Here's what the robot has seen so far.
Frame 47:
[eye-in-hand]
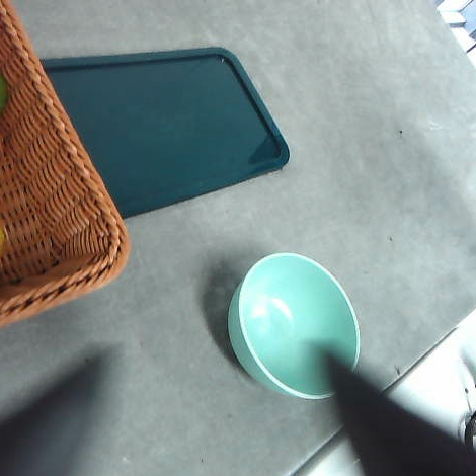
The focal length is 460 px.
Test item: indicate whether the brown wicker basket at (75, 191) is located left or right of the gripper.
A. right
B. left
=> B.
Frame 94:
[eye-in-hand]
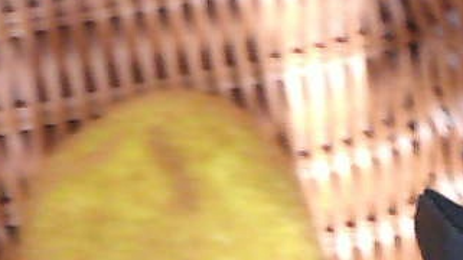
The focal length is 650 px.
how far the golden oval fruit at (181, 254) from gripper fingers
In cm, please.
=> 1.8 centimetres
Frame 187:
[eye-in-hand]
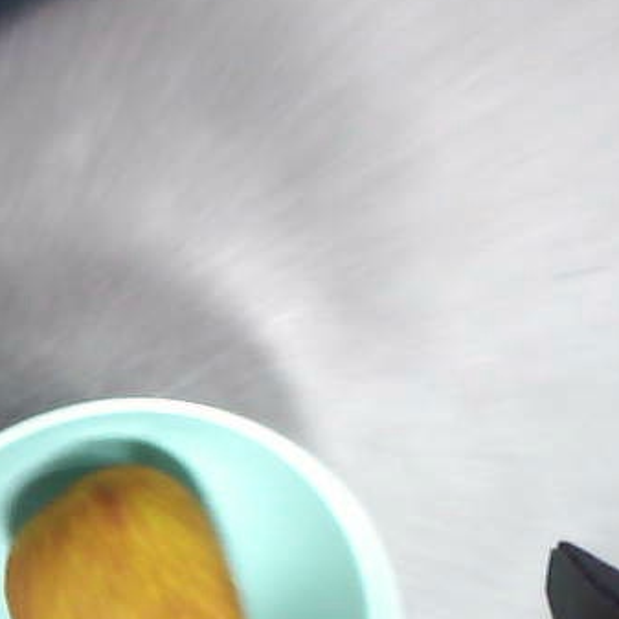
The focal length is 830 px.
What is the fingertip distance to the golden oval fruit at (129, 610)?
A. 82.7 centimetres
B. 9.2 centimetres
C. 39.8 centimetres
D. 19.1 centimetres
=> B.
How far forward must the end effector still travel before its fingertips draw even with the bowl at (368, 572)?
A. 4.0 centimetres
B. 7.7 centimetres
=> B.
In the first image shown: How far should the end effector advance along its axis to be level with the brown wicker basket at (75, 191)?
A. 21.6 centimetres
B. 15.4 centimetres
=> A.
